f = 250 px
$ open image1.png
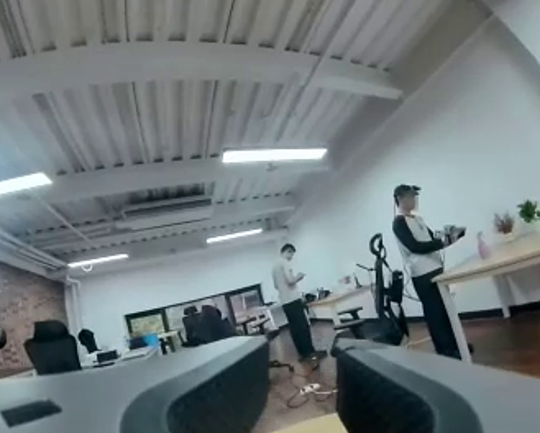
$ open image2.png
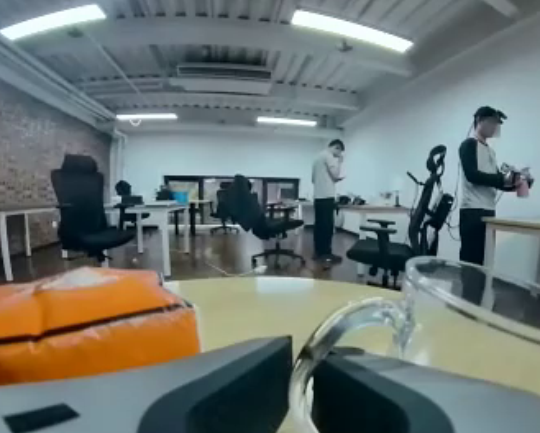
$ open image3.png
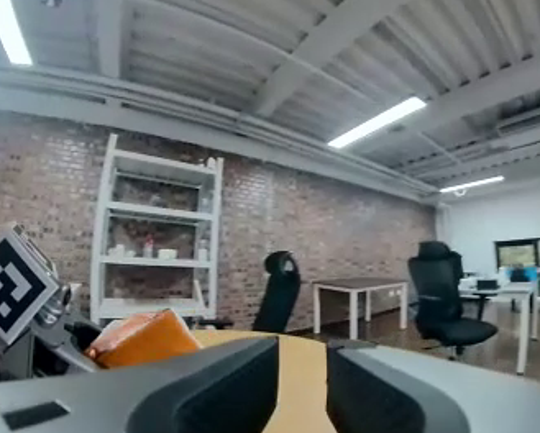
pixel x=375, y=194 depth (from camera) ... 4.4 metres.
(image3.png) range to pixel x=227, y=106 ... 3.1 metres.
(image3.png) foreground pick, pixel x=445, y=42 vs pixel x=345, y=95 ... Pixel x=445, y=42.
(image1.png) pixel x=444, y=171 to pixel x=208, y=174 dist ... 2.9 metres.
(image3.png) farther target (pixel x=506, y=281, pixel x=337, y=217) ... Pixel x=337, y=217.
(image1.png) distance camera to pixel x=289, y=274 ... 3.4 metres.
